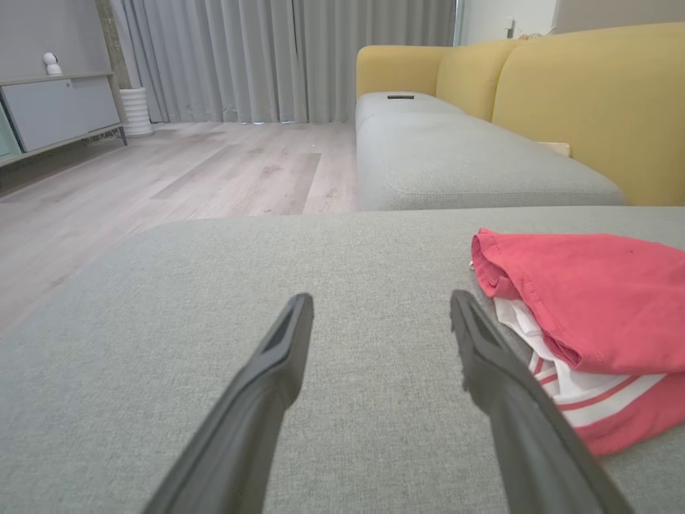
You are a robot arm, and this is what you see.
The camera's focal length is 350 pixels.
Between the point at (330, 408) and the point at (173, 213), the one that lies farther from the camera is the point at (173, 213).
The distance from the camera to the point at (169, 143) is 2.8 metres.
Relative to the camera, the point at (77, 234) sits at a depth of 1.4 metres.
